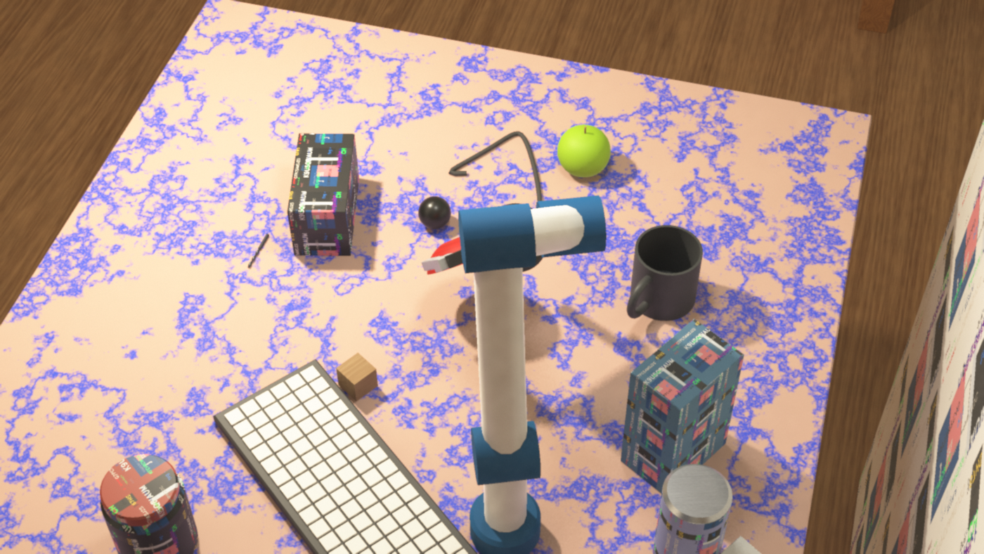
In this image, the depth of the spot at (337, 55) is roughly 1.96 m.
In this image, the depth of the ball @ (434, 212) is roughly 1.73 m.
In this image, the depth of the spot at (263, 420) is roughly 1.55 m.
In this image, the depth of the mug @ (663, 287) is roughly 1.62 m.
